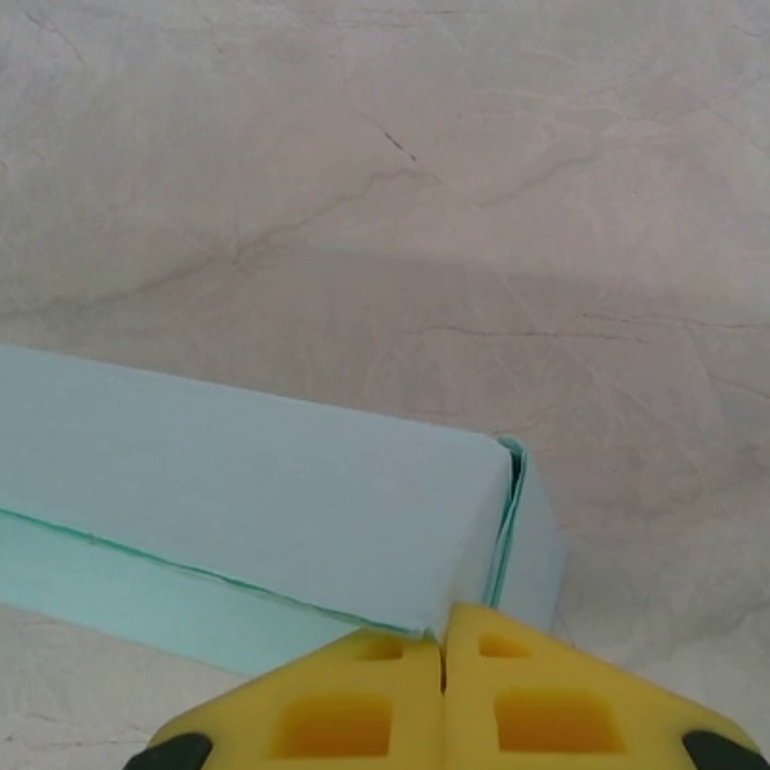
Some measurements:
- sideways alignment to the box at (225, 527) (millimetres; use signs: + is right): -28
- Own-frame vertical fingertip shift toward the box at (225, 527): up
